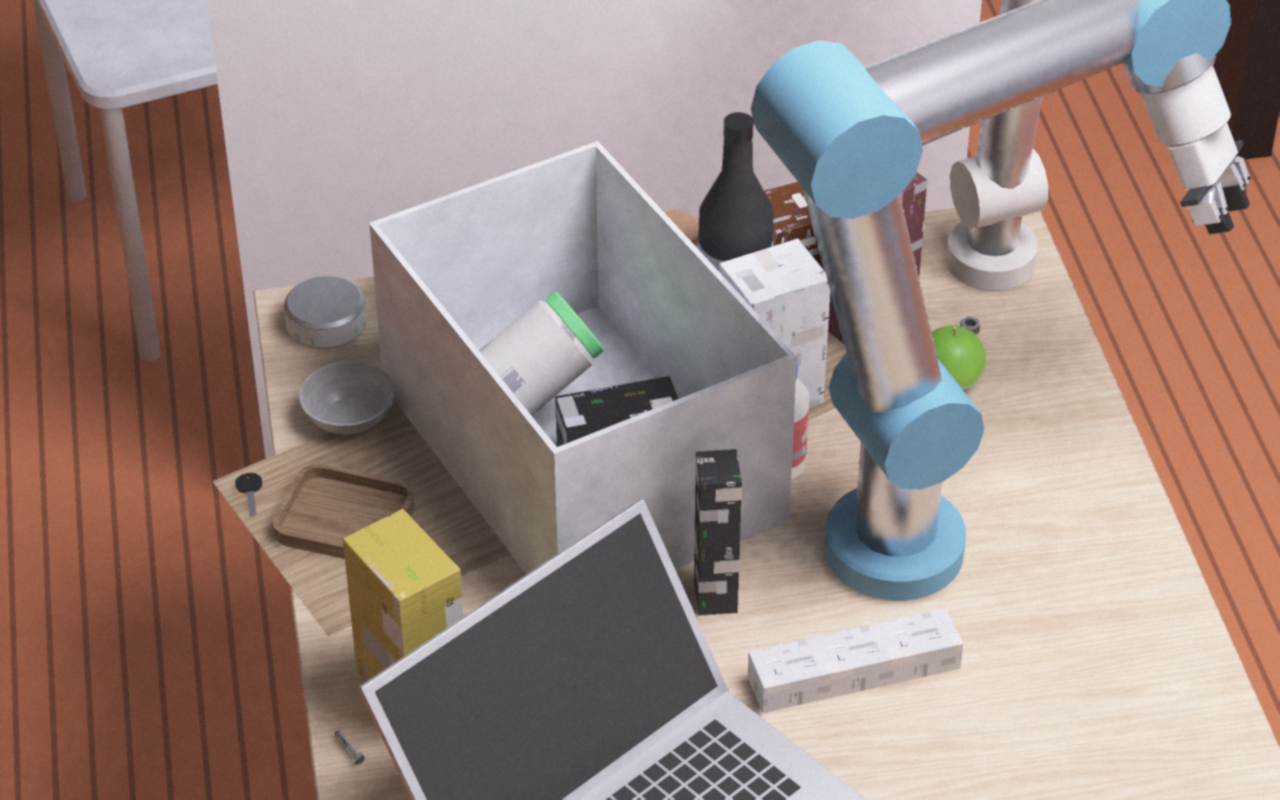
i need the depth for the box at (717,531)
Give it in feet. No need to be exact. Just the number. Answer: 9
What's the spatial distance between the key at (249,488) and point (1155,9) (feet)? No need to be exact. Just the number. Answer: 3
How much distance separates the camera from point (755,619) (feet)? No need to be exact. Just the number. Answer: 9
